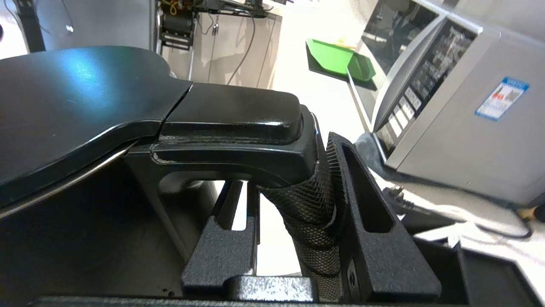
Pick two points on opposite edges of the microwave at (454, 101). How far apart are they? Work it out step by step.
Physical span ≈ 27.1 cm
Endpoints: (433, 181), (477, 20)
Span in the image = √((477 − 433)² + (181 − 20)²) = 167 px
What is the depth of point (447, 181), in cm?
51.7
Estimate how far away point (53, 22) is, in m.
1.238
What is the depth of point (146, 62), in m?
0.102
